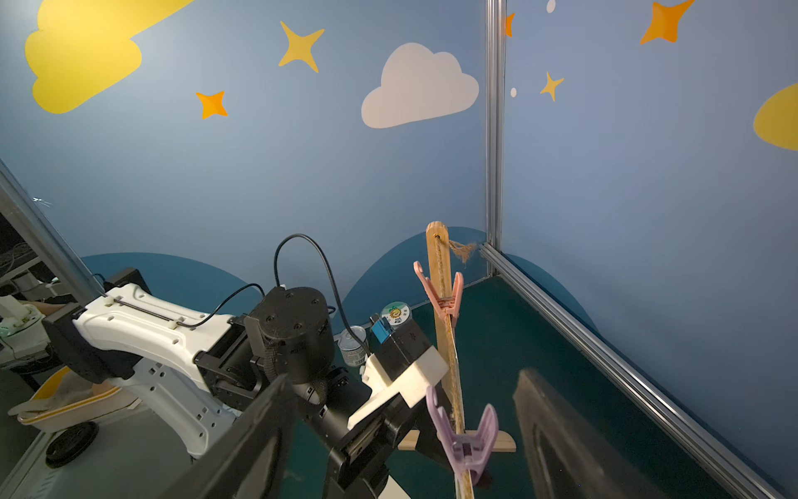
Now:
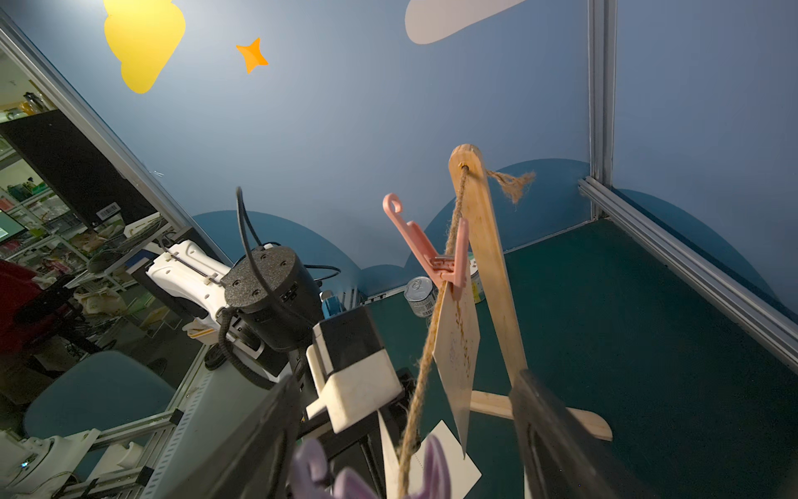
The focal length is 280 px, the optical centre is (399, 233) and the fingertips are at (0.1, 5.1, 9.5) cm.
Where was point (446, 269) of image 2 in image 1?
[447, 306]
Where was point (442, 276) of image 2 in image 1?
[446, 311]
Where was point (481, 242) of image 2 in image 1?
[449, 290]
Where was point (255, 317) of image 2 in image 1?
[293, 348]
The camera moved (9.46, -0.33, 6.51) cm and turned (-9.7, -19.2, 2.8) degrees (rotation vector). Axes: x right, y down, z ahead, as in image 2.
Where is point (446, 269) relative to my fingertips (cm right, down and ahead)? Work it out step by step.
In image 1: (447, 306)
Lens distortion: small
Without the rotation = (447, 306) rotated by (9.7, 19.2, -2.8) degrees = (553, 257)
Shift in x = 553 − 446 = 107 px
Pixels from centre = 553 − 399 = 154 px
Depth = (focal length × move right − pixels from centre × move ahead) ÷ shift = (280 × 9.46 − 154 × 6.51) ÷ 107 = (2648.8 − 1002.54) ÷ 107 = 1646.26 ÷ 107 = 15.4 cm
Right of the camera = (x − centre x) × depth ÷ focal length = (446 − 399) × 15.4 ÷ 280 = 2.6 cm
Down from the camera = (y − centre y) × depth ÷ focal length = (269 − 233) × 15.4 ÷ 280 = 2.0 cm
Offset = (right, down, depth) − fingertips = (2.6, 2.0, 15.4) − (0.1, 5.1, 9.5) = (2.5, -3.1, 5.9) cm
Between the fingers? no
